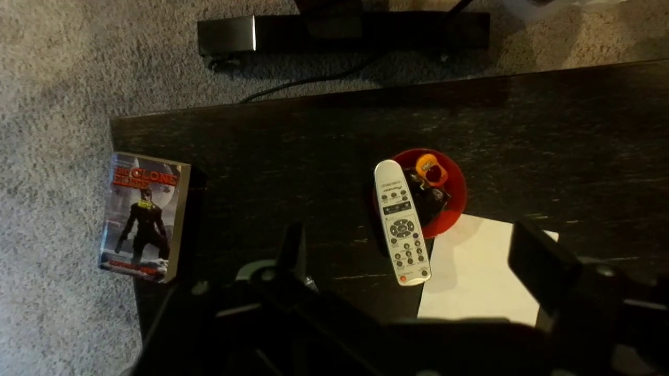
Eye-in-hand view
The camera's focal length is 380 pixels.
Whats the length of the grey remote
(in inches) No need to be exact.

7 inches.

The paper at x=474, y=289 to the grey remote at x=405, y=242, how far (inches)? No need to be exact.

6 inches.

